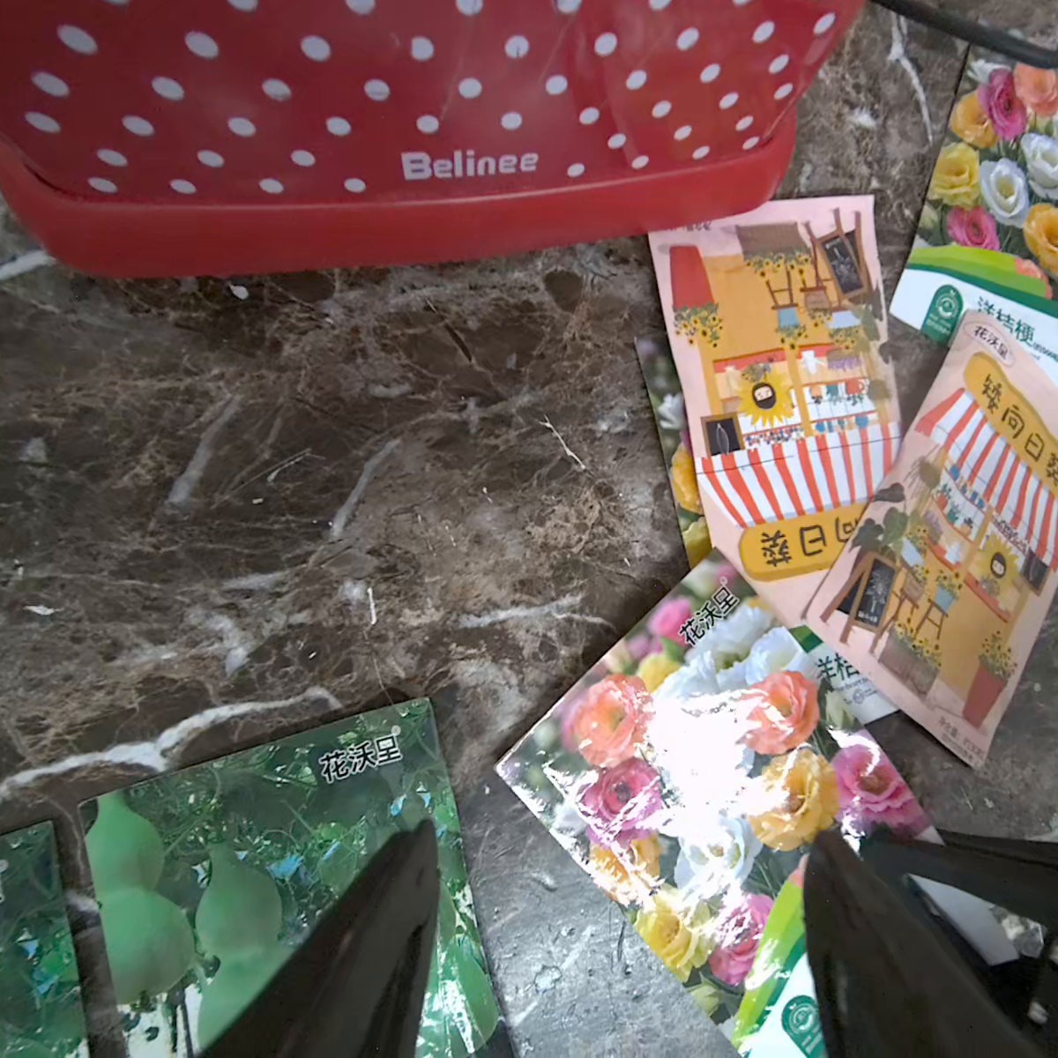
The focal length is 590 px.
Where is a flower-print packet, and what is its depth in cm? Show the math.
Pixel: (688, 769)
Edges: (629, 918), (856, 719)
Size in the image = √((856 − 629)² + (918 − 719)²) = 302 px
True size ≈ 11.3 cm
Distance = focal length × true size / size in the image = 590 × 11.3 / 302 = 22.1 cm
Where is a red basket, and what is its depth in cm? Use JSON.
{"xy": [212, 134], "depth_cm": 15.8}
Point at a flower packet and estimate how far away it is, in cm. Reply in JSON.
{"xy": [1035, 174], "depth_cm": 31.3}
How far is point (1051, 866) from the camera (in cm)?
20.0
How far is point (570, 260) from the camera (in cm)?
24.9
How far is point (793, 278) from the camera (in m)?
0.26
